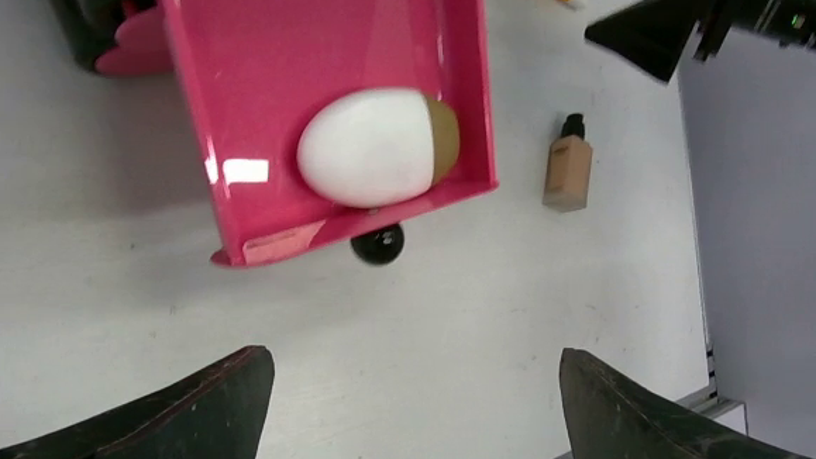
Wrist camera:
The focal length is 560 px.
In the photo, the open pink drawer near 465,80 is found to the right of the gripper.
